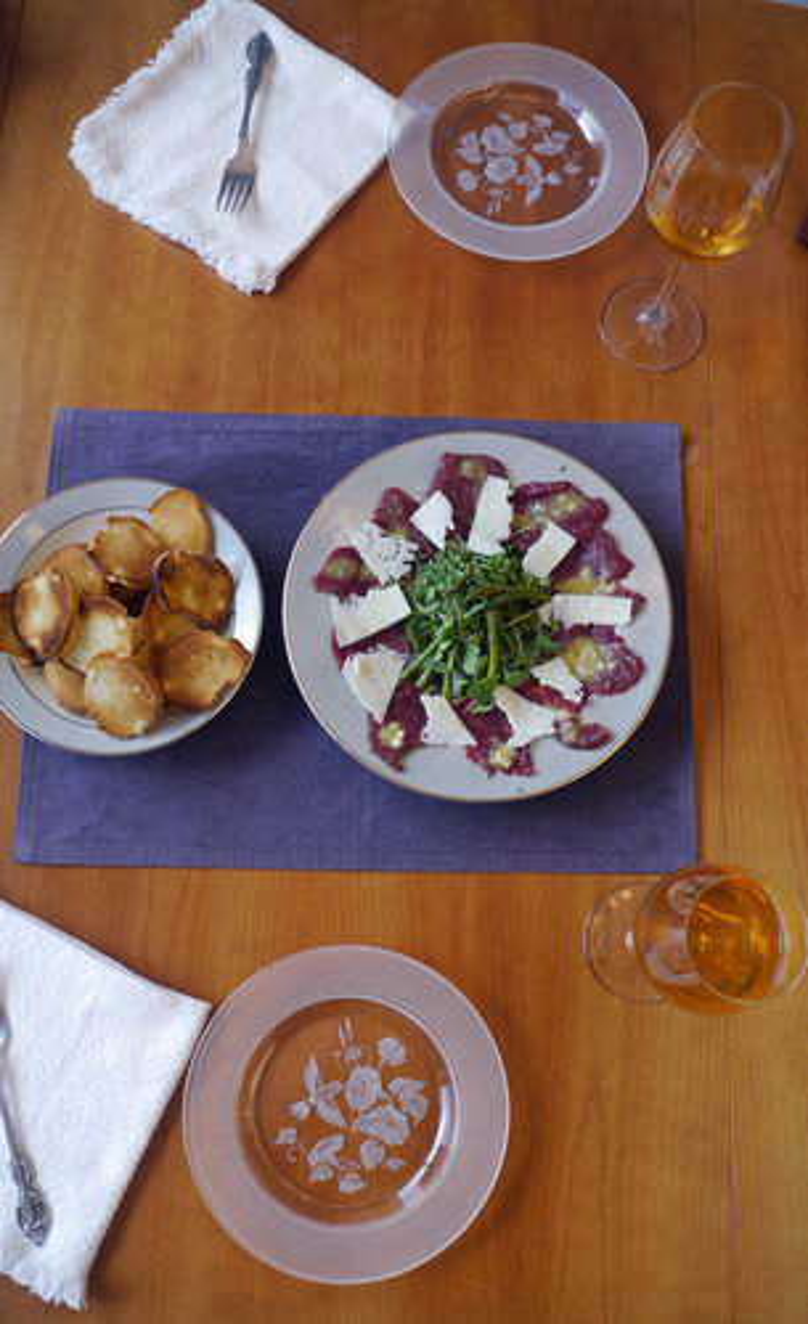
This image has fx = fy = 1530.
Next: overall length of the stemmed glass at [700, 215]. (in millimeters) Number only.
214
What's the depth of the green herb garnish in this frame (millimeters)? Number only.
1071
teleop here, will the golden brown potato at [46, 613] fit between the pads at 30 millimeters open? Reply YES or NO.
NO
